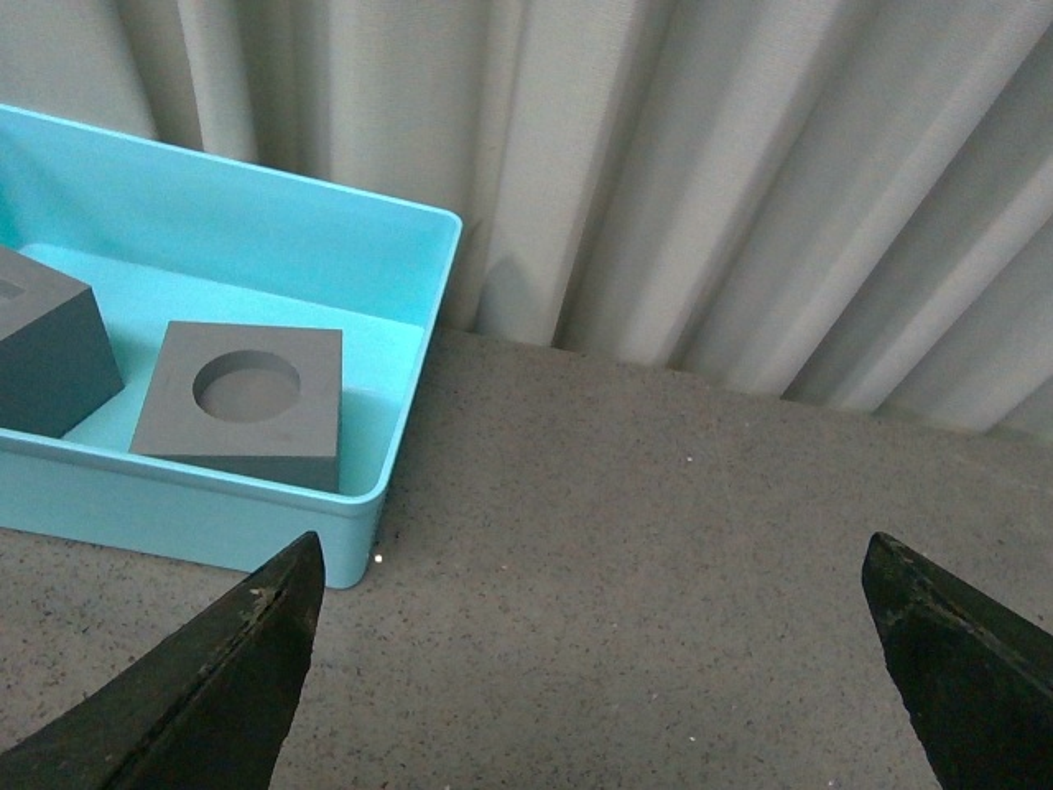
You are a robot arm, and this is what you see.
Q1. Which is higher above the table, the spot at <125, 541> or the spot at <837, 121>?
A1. spot at <837, 121>

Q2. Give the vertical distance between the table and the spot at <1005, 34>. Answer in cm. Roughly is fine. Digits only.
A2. 28

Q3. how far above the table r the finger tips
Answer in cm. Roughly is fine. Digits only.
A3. 25

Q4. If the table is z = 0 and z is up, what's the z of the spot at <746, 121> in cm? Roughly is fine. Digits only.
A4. 20

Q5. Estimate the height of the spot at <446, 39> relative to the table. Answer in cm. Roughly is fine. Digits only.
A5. 20

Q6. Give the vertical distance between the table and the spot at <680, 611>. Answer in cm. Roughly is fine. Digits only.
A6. 0

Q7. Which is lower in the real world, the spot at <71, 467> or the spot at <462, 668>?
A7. spot at <462, 668>

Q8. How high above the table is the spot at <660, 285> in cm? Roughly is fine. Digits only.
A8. 7

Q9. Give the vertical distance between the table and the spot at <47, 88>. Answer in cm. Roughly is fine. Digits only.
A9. 12

